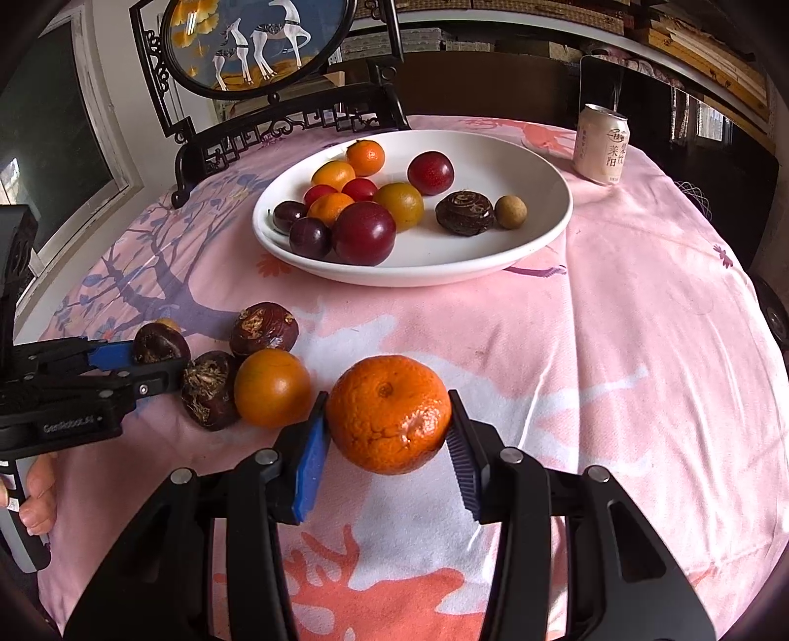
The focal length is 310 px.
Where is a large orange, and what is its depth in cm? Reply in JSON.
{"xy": [387, 410], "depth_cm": 9.4}
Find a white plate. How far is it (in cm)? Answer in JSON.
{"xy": [494, 167], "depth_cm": 25.9}
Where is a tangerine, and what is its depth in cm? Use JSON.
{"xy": [365, 157], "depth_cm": 26.2}
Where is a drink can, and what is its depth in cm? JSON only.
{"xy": [604, 132], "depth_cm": 21.5}
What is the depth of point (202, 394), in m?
0.127
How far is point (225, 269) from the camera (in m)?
0.221
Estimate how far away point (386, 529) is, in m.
0.101
